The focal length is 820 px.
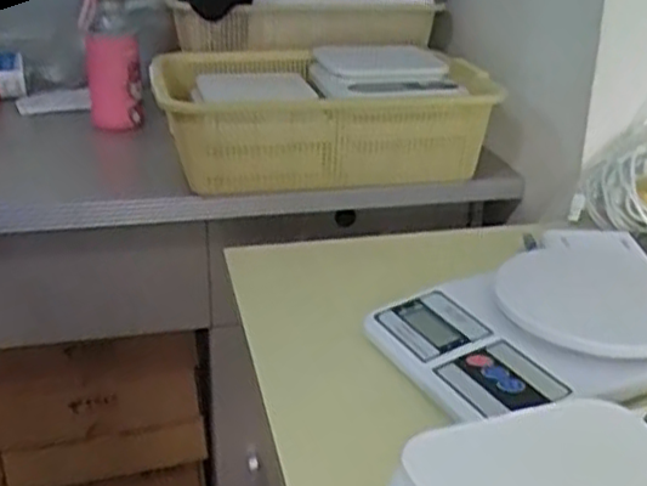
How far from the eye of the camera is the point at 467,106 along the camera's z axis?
2.756 ft

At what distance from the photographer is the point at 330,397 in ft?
2.59

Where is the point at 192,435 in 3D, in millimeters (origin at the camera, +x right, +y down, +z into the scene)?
(-174, 256, 1097)

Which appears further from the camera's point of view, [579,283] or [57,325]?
[57,325]

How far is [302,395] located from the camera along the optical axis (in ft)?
2.56

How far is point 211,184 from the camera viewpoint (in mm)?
835

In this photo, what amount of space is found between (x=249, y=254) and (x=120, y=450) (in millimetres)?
499

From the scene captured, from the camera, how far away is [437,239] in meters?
0.76

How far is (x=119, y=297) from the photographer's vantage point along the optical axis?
1030 millimetres

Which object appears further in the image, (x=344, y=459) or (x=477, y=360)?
(x=344, y=459)

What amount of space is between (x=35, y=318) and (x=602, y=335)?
0.74 meters

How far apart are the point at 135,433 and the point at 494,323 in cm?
67.0

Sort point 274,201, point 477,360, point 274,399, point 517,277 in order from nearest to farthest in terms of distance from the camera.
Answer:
point 477,360 < point 517,277 < point 274,399 < point 274,201

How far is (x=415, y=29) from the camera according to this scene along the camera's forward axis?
1113mm

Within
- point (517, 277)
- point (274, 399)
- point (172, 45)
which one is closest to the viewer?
point (517, 277)

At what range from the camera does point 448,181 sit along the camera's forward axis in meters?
0.90

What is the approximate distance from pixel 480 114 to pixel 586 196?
147 mm

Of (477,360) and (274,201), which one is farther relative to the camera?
(274,201)

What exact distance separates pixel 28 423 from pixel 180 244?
325mm

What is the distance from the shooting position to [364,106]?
2.727ft

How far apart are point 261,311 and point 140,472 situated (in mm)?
497

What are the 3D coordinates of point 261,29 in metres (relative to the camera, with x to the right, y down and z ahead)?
(-0.074, -0.256, 0.984)

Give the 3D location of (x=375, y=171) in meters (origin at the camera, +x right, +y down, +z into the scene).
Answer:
(0.057, -0.077, 0.886)
